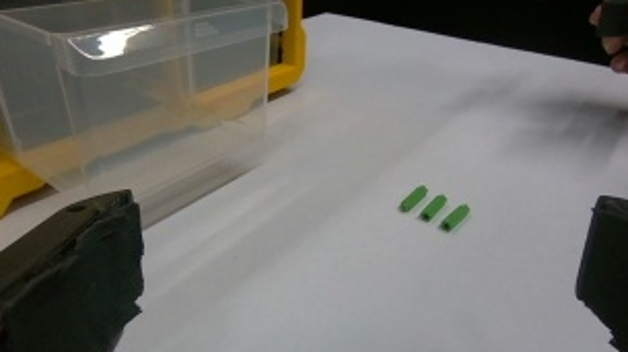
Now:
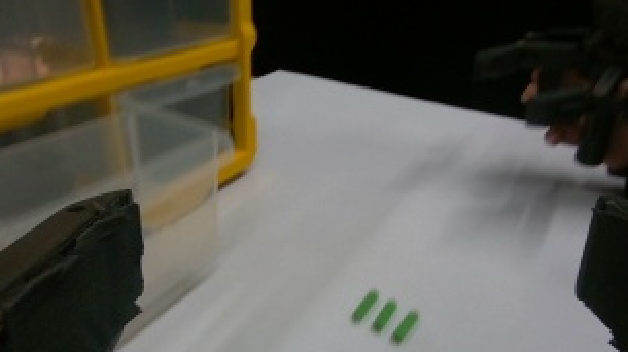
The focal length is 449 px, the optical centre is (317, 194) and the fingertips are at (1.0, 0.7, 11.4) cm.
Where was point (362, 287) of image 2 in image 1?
[410, 184]
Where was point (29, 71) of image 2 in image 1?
out of view
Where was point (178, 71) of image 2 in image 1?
out of view
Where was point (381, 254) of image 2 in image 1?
[431, 159]
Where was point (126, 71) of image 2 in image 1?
out of view
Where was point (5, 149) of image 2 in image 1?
[64, 1]
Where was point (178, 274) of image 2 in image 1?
[224, 164]
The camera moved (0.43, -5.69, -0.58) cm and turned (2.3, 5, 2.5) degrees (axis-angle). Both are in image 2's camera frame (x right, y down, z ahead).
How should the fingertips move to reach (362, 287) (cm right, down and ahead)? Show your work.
Same point in image 1: (410, 184)
Lens distortion: small
Corrected for the turn = (410, 184) rotated by (-2.3, -5, -2.5) degrees = (370, 199)
Parallax in y = 199 - 287 = -88 px
Pixels from centre = 199 - 194 = 5 px
Depth = (focal length × move down - pixels from centre × move ahead) / parallax = (449 × (-5.69) - 5 × (-0.58)) / (-88) = (-2554.81 - (-2.9)) / (-88) = -2551.91 / (-88) = 29.0 cm
Right of the camera = (x - centre x) × depth / focal length = (362 - 317) × 29.0 / 449 = 2.9 cm
Down from the camera = (y - centre y) × depth / focal length = (287 - 194) × 29.0 / 449 = 6.0 cm
From the fingertips = (right, down, depth) - fingertips = (2.9, 6.0, 29.0) - (1.0, 0.7, 11.4) = (1.9, 5.3, 17.6) cm
Would closing now pinch that exact spot? no
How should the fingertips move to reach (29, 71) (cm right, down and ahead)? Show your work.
Same point in image 1: out of view, so can't triangulate
Depth ≈ 23.4 cm
Right of the camera ≈ -15.2 cm
Down from the camera ≈ -6.5 cm
From the fingertips = (right, down, depth) - fingertips = (-15.2, -6.5, 23.4) - (1.0, 0.7, 11.4) = (-16.2, -7.2, 12.0) cm
Would closing now pinch that exact spot? no
